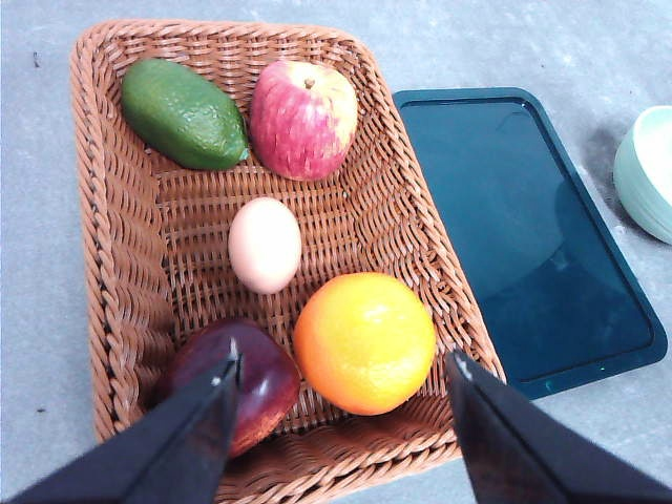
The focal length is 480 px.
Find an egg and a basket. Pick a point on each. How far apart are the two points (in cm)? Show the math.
Egg: pixel (265, 235), depth ≈ 27.3 cm
Basket: pixel (162, 280), depth ≈ 28.3 cm
Offset across the image ≈ 6.8 cm
Depth offset = 28.3 - 27.3 = 1.0 cm
Straight-line distance = √(offset across the image² + depth offset²) = √(6.8² + 1.0²) = 6.9 cm
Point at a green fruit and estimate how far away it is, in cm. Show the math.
Pixel: (175, 109)
Opposite edges: (163, 153), (207, 80)
Apparent size = √((207 - 163)² + (153 - 80)²) = 85 px
Real size ≈ 5.4 cm
Distance from the camera = focal length × real size / apparent size = 480 × 5.4 / 85 = 30.5 cm
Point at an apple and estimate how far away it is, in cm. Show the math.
Pixel: (305, 104)
Opposite edges: (291, 177), (313, 64)
Apparent size = √((313 - 291)² + (177 - 64)²) = 115 px
Real size ≈ 7.4 cm
Distance from the camera = focal length × real size / apparent size = 480 × 7.4 / 115 = 30.9 cm
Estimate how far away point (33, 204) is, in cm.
30.1
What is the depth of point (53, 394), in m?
0.258
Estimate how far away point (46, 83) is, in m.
0.344
